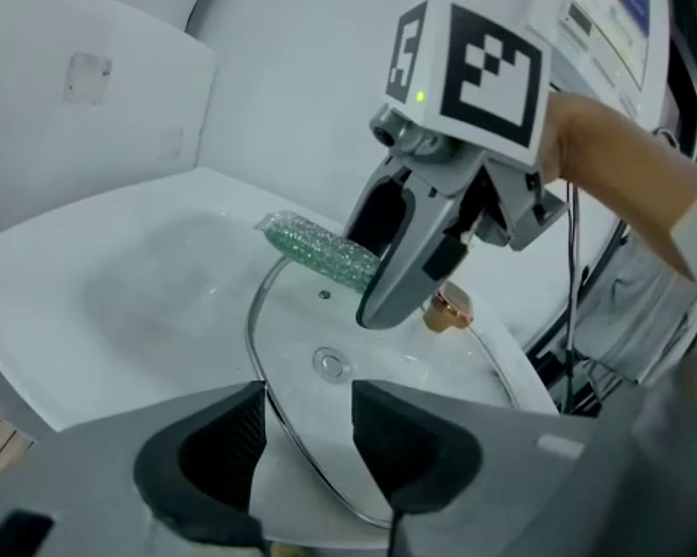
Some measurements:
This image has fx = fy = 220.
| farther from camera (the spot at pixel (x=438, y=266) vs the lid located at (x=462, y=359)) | the lid located at (x=462, y=359) |
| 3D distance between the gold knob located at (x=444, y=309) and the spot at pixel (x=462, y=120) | 12.4 cm |
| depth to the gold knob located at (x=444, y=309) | 16.2 cm |
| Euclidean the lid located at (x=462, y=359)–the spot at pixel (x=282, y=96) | 53.6 cm |
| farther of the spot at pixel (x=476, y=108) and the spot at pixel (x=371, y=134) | the spot at pixel (x=371, y=134) |
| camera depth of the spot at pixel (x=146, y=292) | 14.3 cm |
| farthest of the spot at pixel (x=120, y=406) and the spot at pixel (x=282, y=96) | the spot at pixel (x=282, y=96) |
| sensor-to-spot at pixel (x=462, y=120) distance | 7.8 cm |
